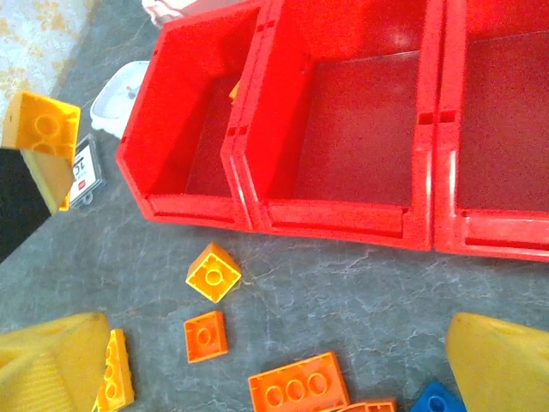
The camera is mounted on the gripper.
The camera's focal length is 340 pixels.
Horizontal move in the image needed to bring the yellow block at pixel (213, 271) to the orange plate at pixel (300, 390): right.
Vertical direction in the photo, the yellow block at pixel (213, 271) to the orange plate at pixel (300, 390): down.
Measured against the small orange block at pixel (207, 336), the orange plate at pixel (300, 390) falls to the right in the image.
